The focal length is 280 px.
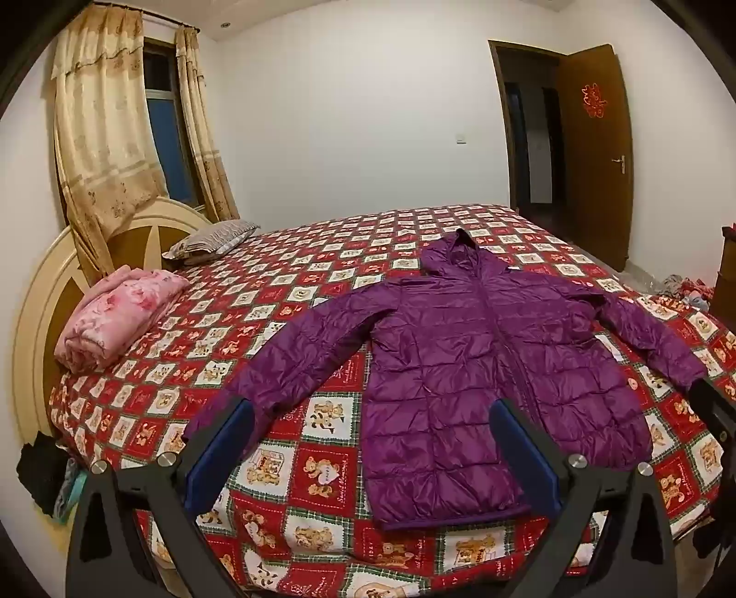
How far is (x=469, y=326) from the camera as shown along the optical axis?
0.479 metres

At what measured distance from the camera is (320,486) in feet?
0.995

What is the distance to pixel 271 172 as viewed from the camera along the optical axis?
7.113 ft

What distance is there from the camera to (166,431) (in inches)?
14.28

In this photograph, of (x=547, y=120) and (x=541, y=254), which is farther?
(x=547, y=120)

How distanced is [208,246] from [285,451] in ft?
4.349

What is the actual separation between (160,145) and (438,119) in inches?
84.64

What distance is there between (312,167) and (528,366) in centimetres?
236.5

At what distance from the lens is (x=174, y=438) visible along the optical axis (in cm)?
35.1

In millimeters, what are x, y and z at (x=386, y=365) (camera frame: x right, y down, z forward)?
(24, 76, 439)

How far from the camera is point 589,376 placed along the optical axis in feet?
1.064

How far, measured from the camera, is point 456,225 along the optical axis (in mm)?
1126

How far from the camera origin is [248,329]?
0.643m

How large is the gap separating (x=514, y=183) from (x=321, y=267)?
2196 millimetres

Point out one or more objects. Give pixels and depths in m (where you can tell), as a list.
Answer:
- folded pink blanket (119,318)
- purple hooded puffer jacket (460,368): 0.405 m
- pillow (211,239): 1.325 m
- headboard (32,322)

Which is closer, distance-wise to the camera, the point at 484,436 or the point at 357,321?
the point at 484,436

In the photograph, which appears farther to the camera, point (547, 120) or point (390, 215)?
point (547, 120)

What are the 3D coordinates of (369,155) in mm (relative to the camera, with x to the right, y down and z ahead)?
(-15, -1354, 2107)
